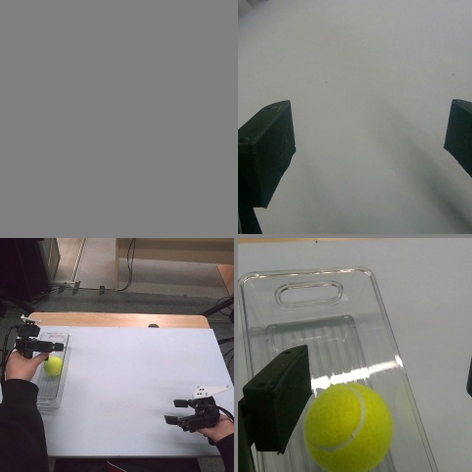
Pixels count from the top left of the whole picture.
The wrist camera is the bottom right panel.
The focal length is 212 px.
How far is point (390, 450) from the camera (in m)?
0.205
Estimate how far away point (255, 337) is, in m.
0.207
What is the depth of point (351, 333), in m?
0.235
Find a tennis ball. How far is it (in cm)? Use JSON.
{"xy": [348, 427], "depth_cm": 13.2}
